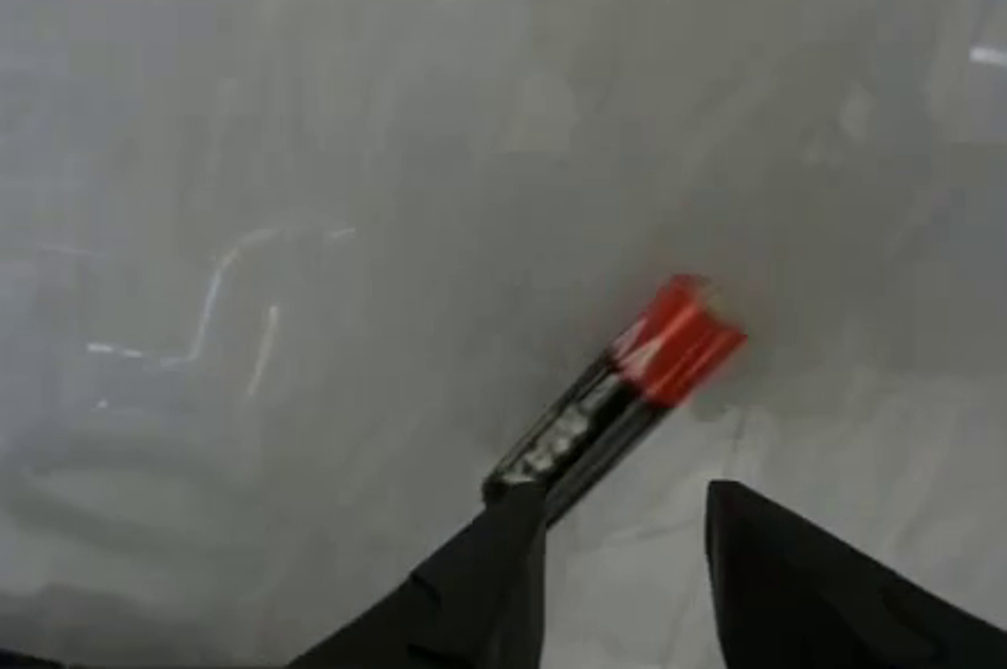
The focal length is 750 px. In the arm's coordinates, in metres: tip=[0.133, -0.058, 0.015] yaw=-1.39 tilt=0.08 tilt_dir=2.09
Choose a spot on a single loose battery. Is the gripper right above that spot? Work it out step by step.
Single loose battery: pixel (613, 399)
Spot straight below the gripper: (619, 482)
Gap right in the picture ≈ -0.001 m
Gap up in the picture ≈ 0.014 m
Picture right, in the arm's axes = (cos(yaw), sin(yaw)) = (cos(-1.39), sin(-1.39)) = (0.180, -0.984)
Picture up, in the arm's axes = (-sin(yaw), cos(yaw)) = (0.984, 0.180)
Move = gap right · picture right + gap up · picture up = -0.001 · (0.180, -0.984) + 0.014 · (0.984, 0.180) = (0.014, 0.004) m
New position = tip + move = (0.133, -0.058) + (0.014, 0.004) = (0.147, -0.054) m
Distance to move = √(0.014² + 0.004²) = 0.015 m
Lined up (within 0.02 m)? 0.015 < 0.02, so yes
